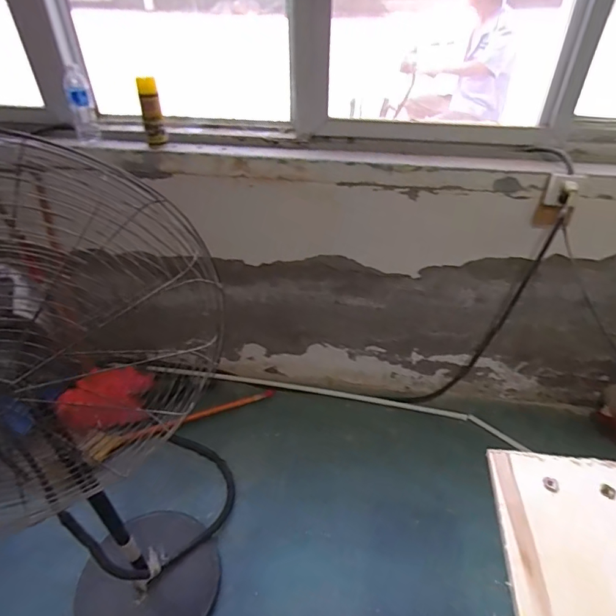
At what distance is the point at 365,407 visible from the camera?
186.3 cm

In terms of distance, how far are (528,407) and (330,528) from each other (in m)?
0.95

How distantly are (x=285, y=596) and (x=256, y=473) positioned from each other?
409 millimetres

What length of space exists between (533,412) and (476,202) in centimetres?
99.7

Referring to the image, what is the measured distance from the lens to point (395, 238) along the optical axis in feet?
4.78

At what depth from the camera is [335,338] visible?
1.83 meters

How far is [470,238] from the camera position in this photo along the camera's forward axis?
1428 millimetres

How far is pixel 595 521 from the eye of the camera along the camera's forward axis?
50.8 centimetres

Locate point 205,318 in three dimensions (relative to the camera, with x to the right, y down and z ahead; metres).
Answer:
(-0.387, 0.040, 1.726)

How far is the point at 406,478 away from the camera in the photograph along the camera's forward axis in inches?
65.14

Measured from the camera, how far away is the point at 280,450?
5.696 ft

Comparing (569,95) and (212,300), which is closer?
(569,95)

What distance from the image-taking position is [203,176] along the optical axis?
1375 millimetres

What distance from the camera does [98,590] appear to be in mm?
1320

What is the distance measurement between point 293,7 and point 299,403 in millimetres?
1357

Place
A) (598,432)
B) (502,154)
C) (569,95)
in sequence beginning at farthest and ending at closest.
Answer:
(598,432) → (502,154) → (569,95)

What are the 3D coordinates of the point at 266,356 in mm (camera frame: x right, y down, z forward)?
(-174, 205, 1921)

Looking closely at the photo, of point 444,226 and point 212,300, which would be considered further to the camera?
point 212,300

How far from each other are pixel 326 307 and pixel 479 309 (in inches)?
21.57

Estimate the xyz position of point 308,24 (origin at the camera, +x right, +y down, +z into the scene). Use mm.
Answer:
(1, -752, 1208)

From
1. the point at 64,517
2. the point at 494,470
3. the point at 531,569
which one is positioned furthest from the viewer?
the point at 64,517

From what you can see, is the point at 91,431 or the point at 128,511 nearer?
the point at 128,511

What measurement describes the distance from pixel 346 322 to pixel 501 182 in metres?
0.74
